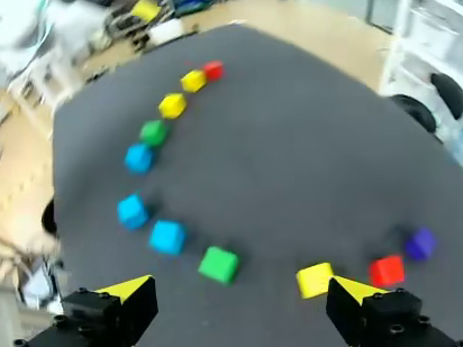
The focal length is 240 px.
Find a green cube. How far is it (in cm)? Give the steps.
Location: (218, 265)
Edge pixels: (203, 258), (235, 271)
Size in pixels = √((235 − 203)² + (271 − 258)²) = 35 px
Actual size ≈ 3.7 cm
Distance = focal length × actual size / size in pixels = 240 × 3.7 / 35 = 25.4 cm
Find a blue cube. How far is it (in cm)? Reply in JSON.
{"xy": [169, 233], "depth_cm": 26.8}
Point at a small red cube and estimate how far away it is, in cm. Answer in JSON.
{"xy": [386, 271], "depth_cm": 22.9}
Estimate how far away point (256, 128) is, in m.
0.385
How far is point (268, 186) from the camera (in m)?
0.327
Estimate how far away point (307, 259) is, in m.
0.273
